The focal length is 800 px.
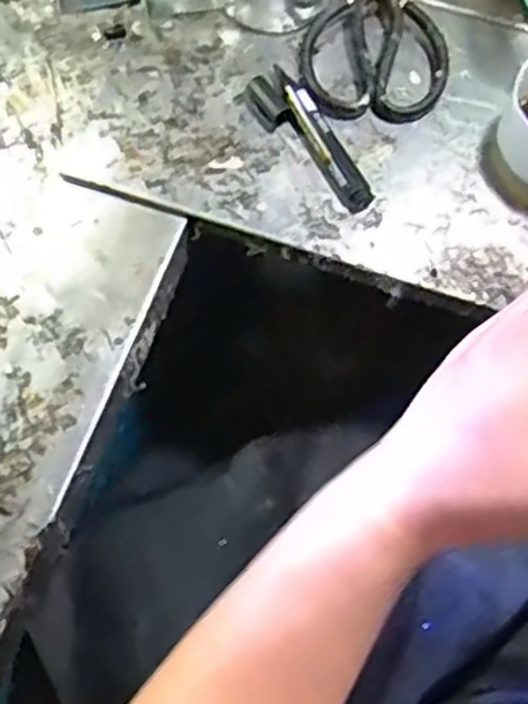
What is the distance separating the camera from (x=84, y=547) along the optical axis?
661 mm

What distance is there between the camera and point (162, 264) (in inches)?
21.01

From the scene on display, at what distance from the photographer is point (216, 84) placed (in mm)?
586

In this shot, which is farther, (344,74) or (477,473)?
(344,74)

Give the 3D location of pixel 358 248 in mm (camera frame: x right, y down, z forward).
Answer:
(64, -69, 537)

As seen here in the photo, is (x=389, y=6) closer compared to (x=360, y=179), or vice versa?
(x=360, y=179)

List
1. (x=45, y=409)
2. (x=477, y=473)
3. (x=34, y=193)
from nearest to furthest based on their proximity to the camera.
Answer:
(x=477, y=473) → (x=45, y=409) → (x=34, y=193)

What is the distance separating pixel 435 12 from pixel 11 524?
472 mm

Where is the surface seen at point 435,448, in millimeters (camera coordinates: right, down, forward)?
(63, 35, 291)

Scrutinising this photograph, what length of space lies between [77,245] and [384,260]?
0.206 meters

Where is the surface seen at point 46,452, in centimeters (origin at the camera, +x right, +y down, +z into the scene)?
(-13.1, 6.1, 48.4)

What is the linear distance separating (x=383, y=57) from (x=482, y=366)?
36.3 centimetres

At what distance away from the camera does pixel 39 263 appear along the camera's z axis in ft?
1.747

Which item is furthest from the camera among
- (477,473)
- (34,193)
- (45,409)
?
(34,193)

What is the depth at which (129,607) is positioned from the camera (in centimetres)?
65.8

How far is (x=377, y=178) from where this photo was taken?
21.87 inches

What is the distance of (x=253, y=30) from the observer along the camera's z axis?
1.991 ft

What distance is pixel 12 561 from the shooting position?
0.458 meters

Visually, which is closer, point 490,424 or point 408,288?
point 490,424

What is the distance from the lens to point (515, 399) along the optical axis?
0.283 metres

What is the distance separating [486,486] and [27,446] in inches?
11.97

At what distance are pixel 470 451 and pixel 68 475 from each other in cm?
27.7

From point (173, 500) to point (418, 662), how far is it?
0.238 metres
